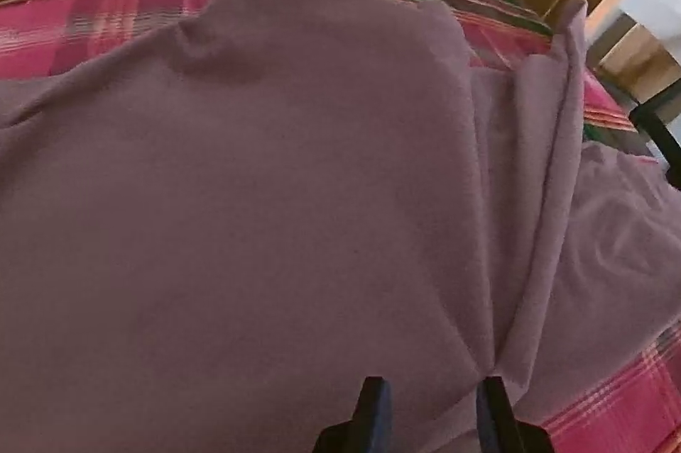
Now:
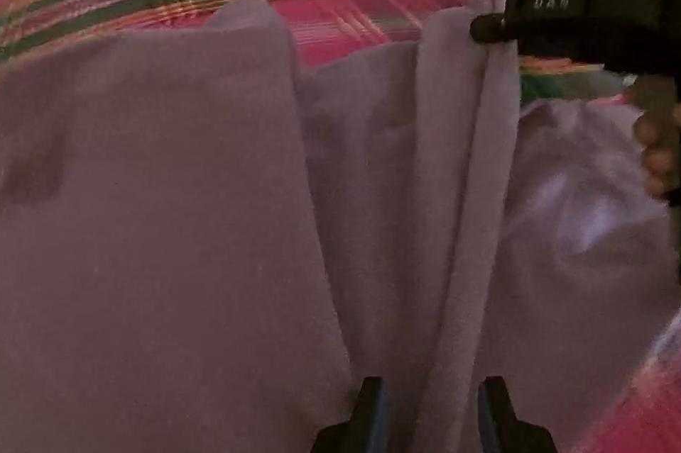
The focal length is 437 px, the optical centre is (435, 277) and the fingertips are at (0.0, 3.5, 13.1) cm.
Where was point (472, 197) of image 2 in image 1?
[555, 191]
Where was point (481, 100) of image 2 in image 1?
[558, 129]
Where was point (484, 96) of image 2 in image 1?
[560, 126]
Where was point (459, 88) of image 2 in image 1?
[548, 116]
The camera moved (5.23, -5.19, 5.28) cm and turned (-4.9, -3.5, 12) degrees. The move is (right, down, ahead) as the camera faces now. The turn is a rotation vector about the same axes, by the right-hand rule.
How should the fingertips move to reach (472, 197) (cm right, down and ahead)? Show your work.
In image 1: (555, 191)
Lens distortion: small
Corrected for the turn = (555, 191) rotated by (4.9, 3.5, -12) degrees = (562, 123)
Shift in x = 562 - 472 = 90 px
Pixels from centre = 562 - 435 = 127 px
Depth = (focal length × move right - pixels from centre × move ahead) / shift = (437 × 5.23 - 127 × 5.28) / 90 = (2285.51 - 670.56) / 90 = 1614.95 / 90 = 17.9 cm
Right of the camera = (x - centre x) × depth / focal length = (472 - 435) × 17.9 / 437 = 1.5 cm
Down from the camera = (y - centre y) × depth / focal length = (197 - 277) × 17.9 / 437 = -3.3 cm
From the fingertips = (right, down, depth) - fingertips = (1.5, -3.3, 17.9) - (0.0, 3.5, 13.1) = (1.5, -6.8, 4.8) cm
Between the fingers? no
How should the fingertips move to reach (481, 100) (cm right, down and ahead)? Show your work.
In image 1: (558, 129)
Lens distortion: too large to triangulate
Estimated depth ≈ 20.7 cm
Right of the camera ≈ 2.3 cm
Down from the camera ≈ -9.0 cm
From the fingertips = (right, down, depth) - fingertips = (2.3, -9.0, 20.7) - (0.0, 3.5, 13.1) = (2.3, -12.5, 7.6) cm
Between the fingers? no
